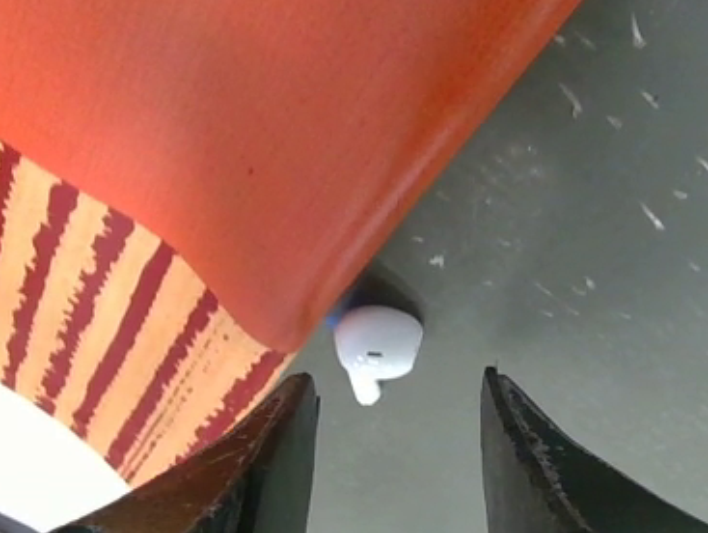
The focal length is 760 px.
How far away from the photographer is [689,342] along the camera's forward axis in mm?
140

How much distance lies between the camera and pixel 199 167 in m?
0.14

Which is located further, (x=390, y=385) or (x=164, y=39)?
(x=390, y=385)

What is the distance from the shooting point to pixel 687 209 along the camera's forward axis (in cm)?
12.2

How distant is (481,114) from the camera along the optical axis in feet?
0.37

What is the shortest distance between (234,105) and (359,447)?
9.9 centimetres

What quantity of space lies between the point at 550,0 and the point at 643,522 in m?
0.07

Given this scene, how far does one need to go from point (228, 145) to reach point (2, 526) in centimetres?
22.7

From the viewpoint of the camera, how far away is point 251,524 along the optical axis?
0.09m

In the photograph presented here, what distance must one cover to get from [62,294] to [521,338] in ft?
0.35

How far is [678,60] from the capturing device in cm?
10.8

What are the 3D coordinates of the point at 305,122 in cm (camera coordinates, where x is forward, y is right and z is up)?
(12.7, -0.8, 2.4)

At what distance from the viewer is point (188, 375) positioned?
0.582ft

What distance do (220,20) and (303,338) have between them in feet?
0.21

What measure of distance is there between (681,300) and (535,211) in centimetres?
3.2

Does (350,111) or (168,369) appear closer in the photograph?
(350,111)

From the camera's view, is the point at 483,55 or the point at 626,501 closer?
the point at 626,501

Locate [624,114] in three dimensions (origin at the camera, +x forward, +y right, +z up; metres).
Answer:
(0.116, 0.042, 0.024)

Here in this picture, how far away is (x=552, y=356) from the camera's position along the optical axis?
153 mm

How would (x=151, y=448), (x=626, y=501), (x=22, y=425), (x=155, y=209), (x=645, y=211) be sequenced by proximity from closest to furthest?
(x=626, y=501)
(x=645, y=211)
(x=155, y=209)
(x=151, y=448)
(x=22, y=425)

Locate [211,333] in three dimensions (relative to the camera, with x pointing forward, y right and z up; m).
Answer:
(0.165, -0.030, -0.014)

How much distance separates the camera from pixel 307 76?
0.12 m

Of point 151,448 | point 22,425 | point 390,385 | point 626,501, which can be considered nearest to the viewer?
point 626,501
